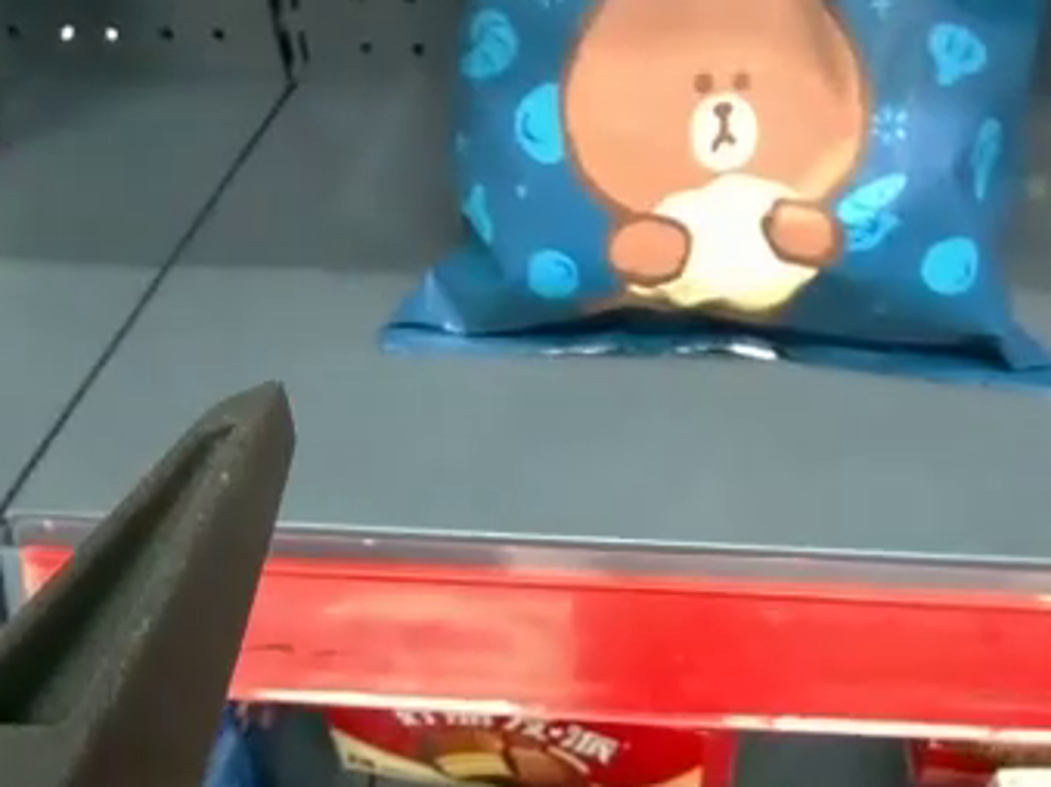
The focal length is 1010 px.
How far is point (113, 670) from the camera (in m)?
0.079
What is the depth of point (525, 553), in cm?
26.2
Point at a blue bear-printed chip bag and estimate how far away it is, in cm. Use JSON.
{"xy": [748, 54], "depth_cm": 26.8}
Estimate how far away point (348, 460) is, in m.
0.285
